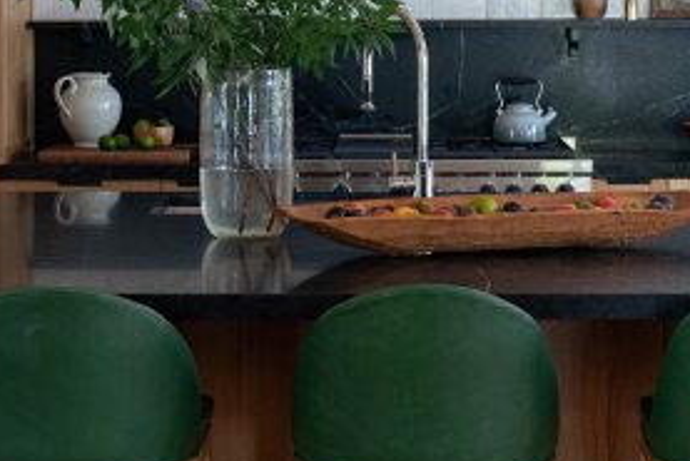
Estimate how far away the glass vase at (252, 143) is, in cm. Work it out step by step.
Edges: (246, 70), (249, 238)
Physical span ≈ 33.4 cm
Span in the image = √((249 - 246)² + (238 - 70)²) = 168 px
Focal length ≈ 1720 px
Depth = focal length × physical span / span in the image = 1720 × 33.4 / 168 = 342.0 cm
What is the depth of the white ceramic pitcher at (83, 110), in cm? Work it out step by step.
Edges: (87, 72), (87, 148)
Physical span ≈ 24.9 cm
Span in the image = 148 - 72 = 76 px
Depth = focal length × physical span / span in the image = 1720 × 24.9 / 76 = 563.5 cm
